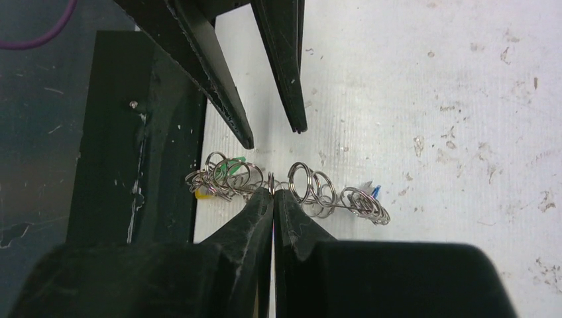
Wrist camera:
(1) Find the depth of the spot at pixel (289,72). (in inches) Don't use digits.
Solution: Five inches
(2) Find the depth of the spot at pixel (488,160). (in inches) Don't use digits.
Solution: Eleven inches
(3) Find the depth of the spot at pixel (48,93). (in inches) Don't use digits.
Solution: Thirteen inches
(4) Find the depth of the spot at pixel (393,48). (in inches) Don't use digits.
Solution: Twelve inches
